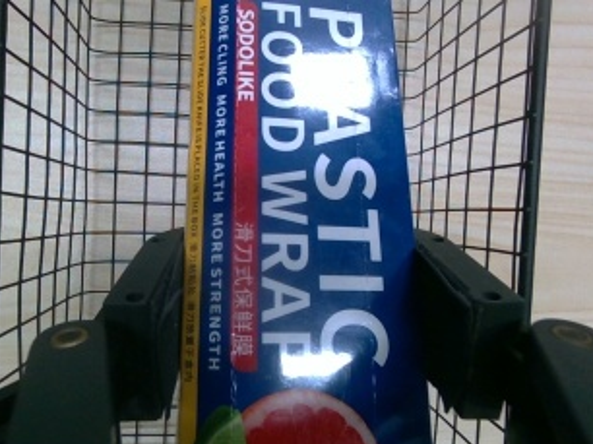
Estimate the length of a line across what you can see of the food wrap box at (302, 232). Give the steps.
Real size ≈ 4.7 cm
Edge pixels: (187, 232), (411, 232)
Apparent size = 411 - 187 = 224 px
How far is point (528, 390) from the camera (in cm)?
6.5
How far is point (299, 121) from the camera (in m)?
0.090
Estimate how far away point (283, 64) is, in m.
0.092
